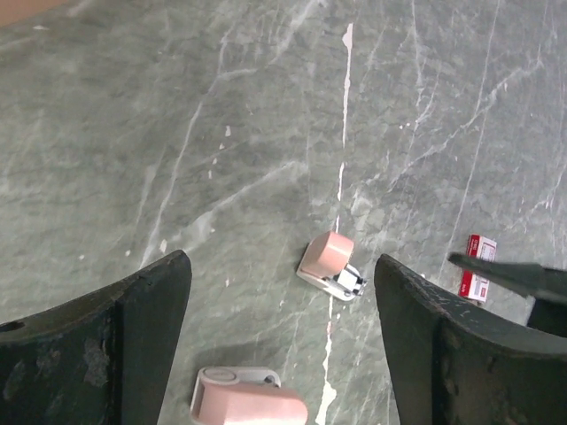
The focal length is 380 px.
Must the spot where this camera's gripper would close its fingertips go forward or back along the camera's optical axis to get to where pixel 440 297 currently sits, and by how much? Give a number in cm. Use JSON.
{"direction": "back", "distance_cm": 5.2}

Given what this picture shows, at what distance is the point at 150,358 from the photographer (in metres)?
0.110

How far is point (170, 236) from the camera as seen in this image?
230mm

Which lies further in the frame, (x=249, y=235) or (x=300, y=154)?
(x=300, y=154)

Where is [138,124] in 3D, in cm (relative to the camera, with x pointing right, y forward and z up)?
(-8.1, 21.8, 5.0)

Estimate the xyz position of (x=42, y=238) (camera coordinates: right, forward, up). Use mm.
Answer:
(-120, 193, -13)

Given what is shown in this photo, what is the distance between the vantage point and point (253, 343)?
264 millimetres

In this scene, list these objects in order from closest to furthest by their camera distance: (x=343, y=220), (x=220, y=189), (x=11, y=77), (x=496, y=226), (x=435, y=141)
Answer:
(x=11, y=77) < (x=220, y=189) < (x=343, y=220) < (x=435, y=141) < (x=496, y=226)

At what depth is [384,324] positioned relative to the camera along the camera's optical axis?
0.423 feet

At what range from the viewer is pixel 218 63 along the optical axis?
0.798 feet

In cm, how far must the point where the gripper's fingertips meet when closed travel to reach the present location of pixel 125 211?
11.1

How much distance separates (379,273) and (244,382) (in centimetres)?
14.1

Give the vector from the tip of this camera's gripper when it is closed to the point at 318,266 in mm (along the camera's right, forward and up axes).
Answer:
(21, 75, -13)

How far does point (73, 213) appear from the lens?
0.659 ft

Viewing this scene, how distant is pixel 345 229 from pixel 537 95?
39.1 centimetres

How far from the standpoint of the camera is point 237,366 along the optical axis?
25.8 cm

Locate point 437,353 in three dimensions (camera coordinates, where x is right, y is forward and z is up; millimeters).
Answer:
(34, 83, -31)

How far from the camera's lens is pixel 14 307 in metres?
0.188

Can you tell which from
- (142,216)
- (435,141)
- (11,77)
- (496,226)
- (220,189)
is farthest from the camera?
(496,226)

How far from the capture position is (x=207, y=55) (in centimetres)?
23.9

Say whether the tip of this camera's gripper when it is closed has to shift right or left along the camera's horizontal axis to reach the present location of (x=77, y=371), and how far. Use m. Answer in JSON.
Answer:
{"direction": "left", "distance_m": 0.039}

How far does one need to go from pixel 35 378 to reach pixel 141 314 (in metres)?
0.042

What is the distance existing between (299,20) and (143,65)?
0.122 metres

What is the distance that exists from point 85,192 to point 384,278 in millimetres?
160

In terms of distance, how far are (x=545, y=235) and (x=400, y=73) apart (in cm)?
36.5

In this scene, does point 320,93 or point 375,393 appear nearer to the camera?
point 320,93

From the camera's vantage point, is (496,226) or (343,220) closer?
(343,220)
